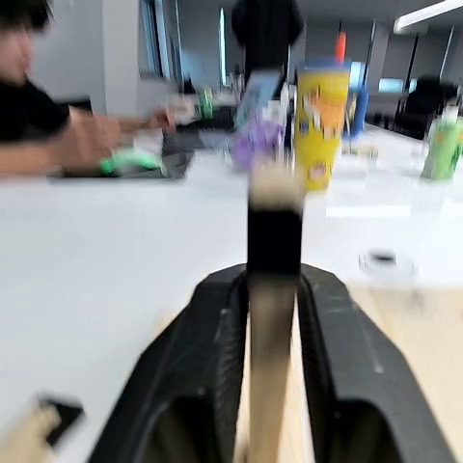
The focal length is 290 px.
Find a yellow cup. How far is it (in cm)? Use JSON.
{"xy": [323, 84], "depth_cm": 40.3}
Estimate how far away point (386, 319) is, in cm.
18.5
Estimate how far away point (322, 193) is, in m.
0.461
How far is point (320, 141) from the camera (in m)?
0.437
